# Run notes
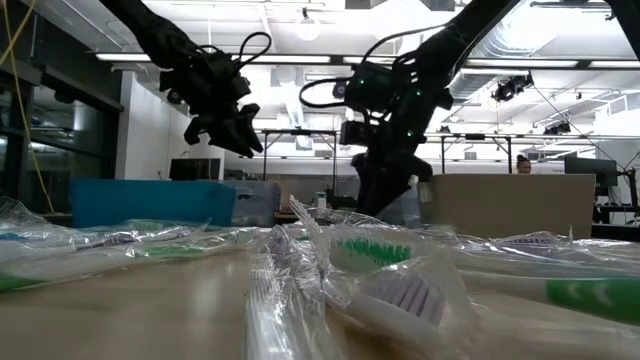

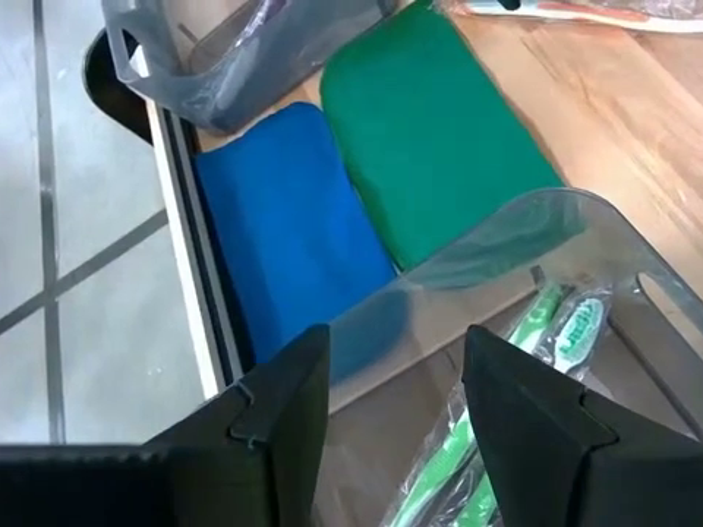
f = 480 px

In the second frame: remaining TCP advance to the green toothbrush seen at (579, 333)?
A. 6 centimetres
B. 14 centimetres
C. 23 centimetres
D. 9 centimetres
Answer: D
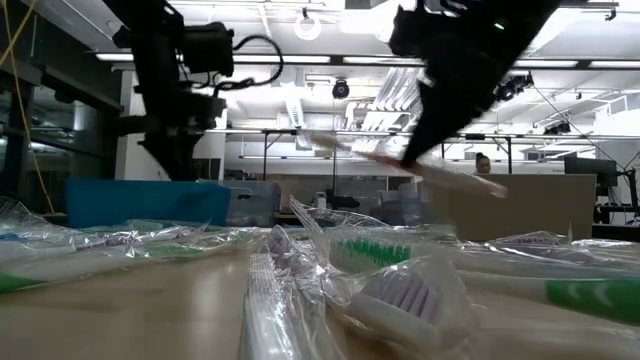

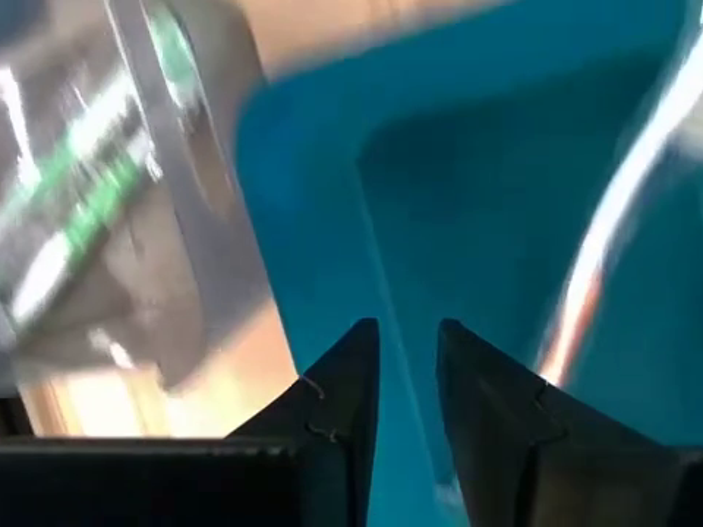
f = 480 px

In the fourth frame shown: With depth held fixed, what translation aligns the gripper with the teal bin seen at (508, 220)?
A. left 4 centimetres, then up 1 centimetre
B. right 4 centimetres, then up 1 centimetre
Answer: B
